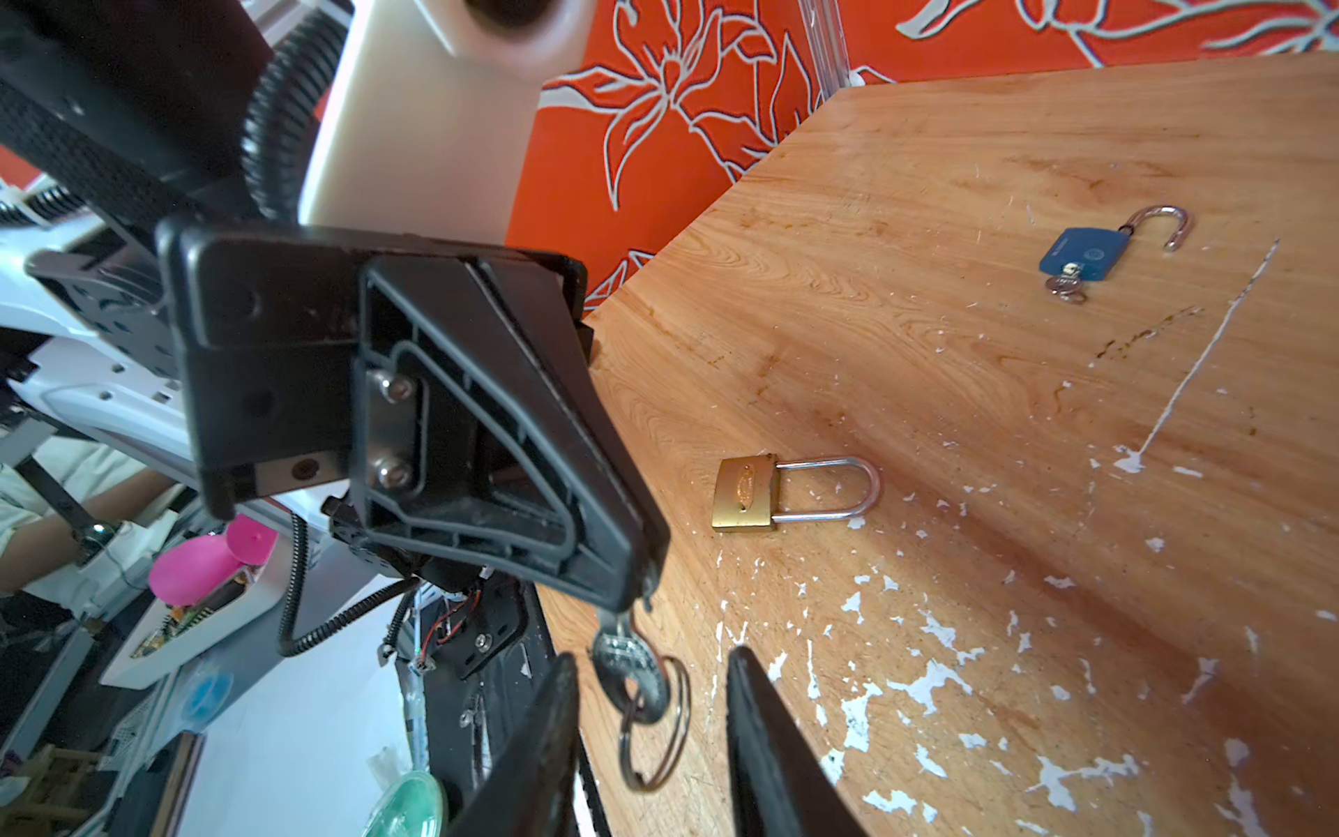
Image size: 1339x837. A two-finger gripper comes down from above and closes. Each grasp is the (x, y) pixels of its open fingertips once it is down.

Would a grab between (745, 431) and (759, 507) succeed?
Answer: No

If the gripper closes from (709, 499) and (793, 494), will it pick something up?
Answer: Yes

